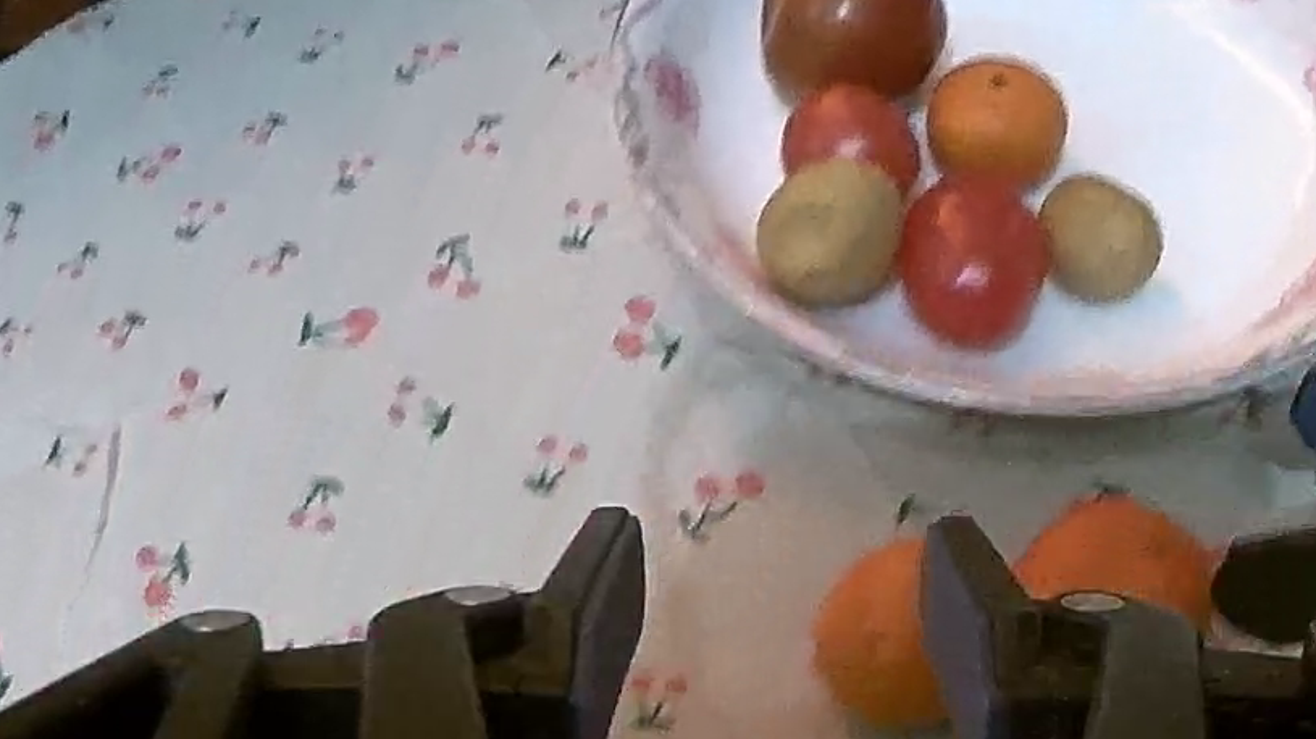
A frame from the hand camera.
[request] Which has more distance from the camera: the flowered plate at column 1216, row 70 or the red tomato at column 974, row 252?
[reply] the flowered plate
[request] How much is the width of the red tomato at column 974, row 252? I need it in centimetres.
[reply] 3 cm
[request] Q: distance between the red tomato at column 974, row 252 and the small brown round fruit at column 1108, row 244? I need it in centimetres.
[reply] 3 cm
